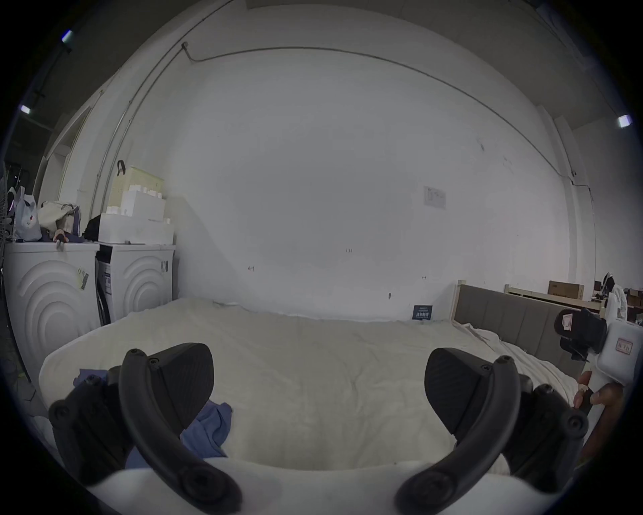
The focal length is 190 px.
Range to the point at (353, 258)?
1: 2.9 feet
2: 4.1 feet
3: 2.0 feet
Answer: 2
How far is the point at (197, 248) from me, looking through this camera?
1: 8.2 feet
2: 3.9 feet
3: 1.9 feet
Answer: 2
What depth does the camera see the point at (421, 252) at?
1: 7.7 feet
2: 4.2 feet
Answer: 2
